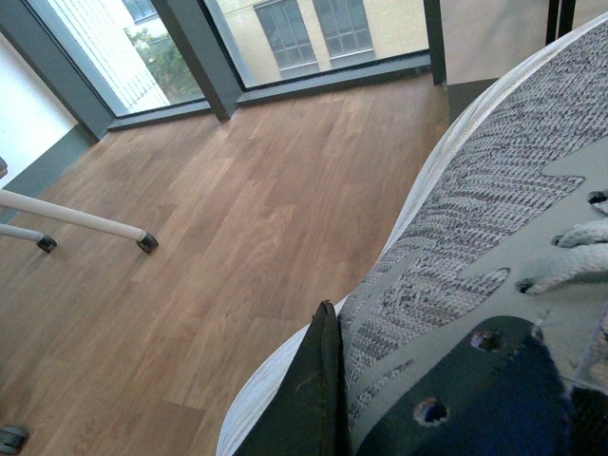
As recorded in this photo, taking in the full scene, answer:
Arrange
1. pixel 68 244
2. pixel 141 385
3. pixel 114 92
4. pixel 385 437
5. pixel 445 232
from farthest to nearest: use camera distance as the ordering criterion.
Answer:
pixel 114 92 → pixel 68 244 → pixel 141 385 → pixel 445 232 → pixel 385 437

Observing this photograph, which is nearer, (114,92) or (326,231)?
(326,231)

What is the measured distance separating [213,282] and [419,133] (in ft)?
2.226

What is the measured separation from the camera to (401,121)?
3.686 ft

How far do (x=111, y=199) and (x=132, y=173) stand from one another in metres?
0.172

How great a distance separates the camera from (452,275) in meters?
0.081

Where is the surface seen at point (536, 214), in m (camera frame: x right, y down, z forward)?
(0.051, -0.004, 0.082)

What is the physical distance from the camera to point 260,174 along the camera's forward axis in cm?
121.8

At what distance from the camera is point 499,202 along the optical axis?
9.1 centimetres

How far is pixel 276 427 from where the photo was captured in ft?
0.207

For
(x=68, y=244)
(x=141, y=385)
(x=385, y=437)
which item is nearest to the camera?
(x=385, y=437)

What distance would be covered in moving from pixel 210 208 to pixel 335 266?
1.757ft

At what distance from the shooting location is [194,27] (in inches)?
55.40

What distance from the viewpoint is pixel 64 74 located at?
1766 mm

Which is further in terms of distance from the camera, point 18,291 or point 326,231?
point 18,291

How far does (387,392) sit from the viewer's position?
0.071 meters

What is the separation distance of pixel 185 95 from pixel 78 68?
1.725ft

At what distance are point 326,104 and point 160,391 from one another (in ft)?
3.650

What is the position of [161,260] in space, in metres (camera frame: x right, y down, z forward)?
(-0.405, 0.078, 1.075)

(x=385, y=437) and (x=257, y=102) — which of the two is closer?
(x=385, y=437)

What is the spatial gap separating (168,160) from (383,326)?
5.428ft

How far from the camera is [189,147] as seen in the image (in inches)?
63.31

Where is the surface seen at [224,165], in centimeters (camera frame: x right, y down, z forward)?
(-28.3, -24.3, 136.1)
